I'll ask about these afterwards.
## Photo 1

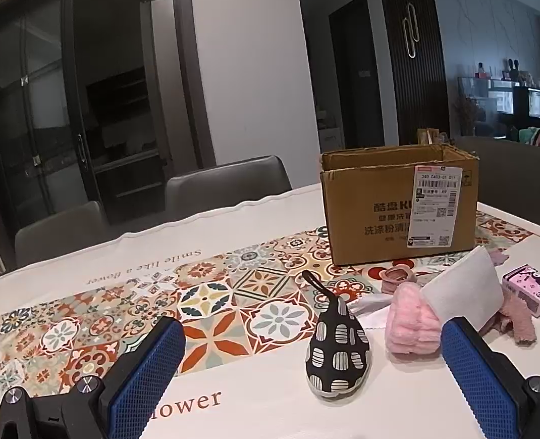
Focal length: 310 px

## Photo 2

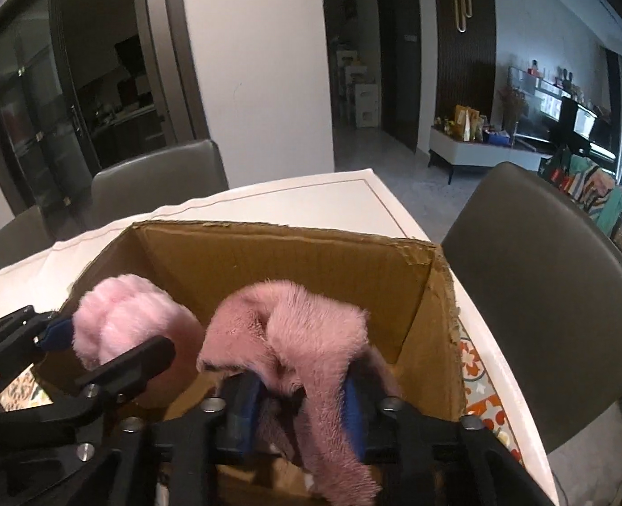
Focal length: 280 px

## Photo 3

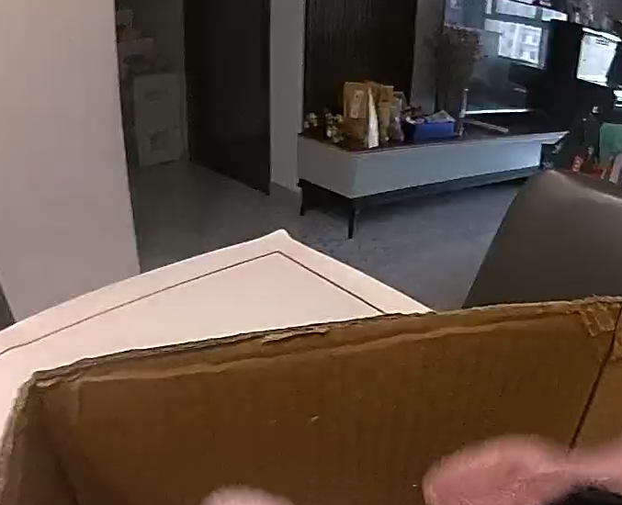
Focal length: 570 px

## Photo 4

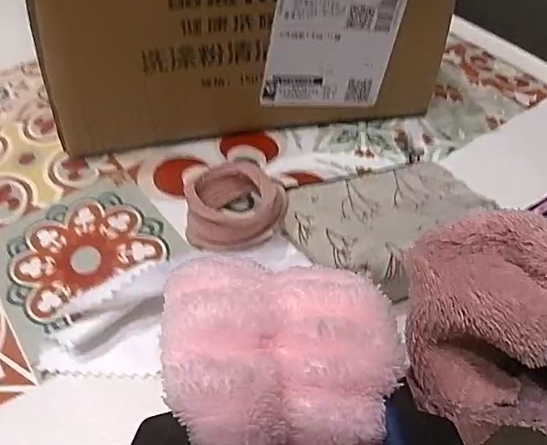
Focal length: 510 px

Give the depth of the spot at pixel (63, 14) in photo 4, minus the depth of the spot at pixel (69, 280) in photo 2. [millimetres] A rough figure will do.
-161
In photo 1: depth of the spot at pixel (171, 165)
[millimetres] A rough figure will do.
1791
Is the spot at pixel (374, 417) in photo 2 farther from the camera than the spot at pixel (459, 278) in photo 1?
no
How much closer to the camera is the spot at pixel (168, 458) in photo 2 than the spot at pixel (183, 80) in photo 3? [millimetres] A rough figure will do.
3326
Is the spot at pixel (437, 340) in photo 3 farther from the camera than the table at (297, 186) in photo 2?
no
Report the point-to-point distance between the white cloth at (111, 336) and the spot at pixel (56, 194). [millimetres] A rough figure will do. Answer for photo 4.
100
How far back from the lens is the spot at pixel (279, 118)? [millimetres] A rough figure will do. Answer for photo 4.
295
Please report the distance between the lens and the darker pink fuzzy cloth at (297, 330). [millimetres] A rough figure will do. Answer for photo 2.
106
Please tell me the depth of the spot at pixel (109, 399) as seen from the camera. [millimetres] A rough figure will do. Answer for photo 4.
179
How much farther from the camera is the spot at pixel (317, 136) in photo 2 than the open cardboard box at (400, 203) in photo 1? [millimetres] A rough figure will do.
879
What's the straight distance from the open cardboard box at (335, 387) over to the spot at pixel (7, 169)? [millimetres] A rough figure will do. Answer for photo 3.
1190
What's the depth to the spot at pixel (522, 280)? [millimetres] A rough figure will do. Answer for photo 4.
129
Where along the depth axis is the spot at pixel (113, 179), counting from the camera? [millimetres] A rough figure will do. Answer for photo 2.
508
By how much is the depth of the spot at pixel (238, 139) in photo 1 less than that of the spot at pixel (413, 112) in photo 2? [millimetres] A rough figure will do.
782
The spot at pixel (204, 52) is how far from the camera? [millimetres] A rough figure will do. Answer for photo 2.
904
